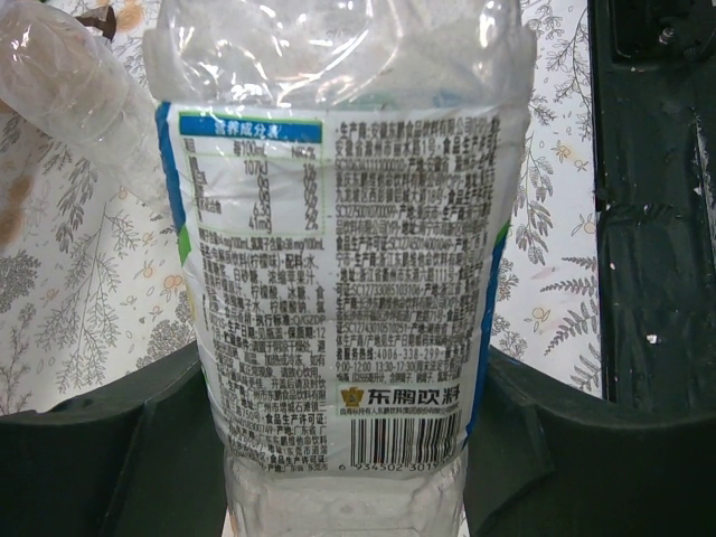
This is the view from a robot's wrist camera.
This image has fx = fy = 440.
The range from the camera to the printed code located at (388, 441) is 8.2 centimetres.
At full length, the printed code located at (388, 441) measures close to 2.1 centimetres.
